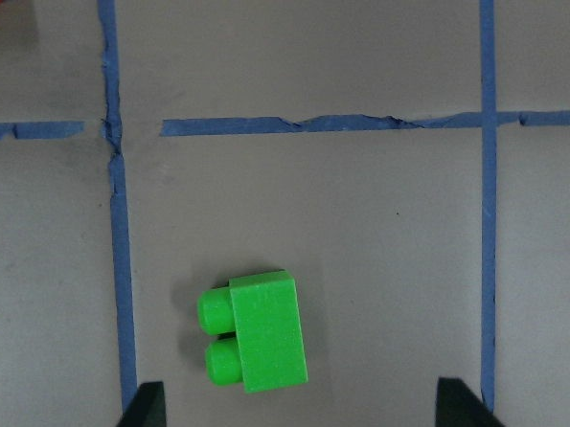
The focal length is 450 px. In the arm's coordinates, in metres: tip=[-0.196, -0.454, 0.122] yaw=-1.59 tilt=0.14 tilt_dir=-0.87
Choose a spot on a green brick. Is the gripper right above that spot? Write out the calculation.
Green brick: pixel (256, 308)
Where the gripper would land: (269, 328)
Offset right in the picture: about -0.007 m
Offset up in the picture: about 0.012 m
Picture right, in the arm's axes = (cos(yaw), sin(yaw)) = (cos(-1.59), sin(-1.59)) = (-0.019, -1.000)
Picture up, in the arm's axes = (-sin(yaw), cos(yaw)) = (1.000, -0.019)
Move = offset right * picture right + offset up * picture up = -0.007 * (-0.019, -1.000) + 0.012 * (1.000, -0.019) = (0.012, 0.007) m
Goal = tip + move = (-0.196, -0.454) + (0.012, 0.007) = (-0.184, -0.447) m
Distance to move = sqrt(0.012^2 + 0.007^2) = 0.014 m
Lined up (within 0.02 m)? 0.014 < 0.02, so yes
